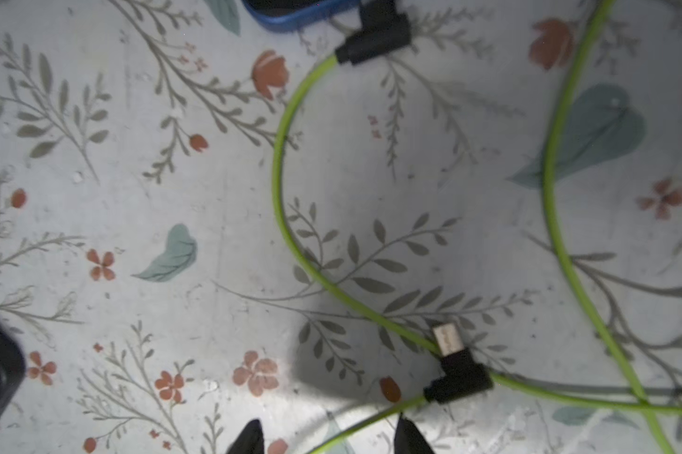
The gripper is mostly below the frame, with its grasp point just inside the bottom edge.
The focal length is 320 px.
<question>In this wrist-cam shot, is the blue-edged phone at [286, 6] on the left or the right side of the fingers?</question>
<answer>Hmm, left.</answer>
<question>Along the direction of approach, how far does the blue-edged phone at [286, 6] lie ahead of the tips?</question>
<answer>About 4.2cm, forward only.</answer>
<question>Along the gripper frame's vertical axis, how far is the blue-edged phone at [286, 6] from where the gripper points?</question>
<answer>Go 10.7cm up.</answer>
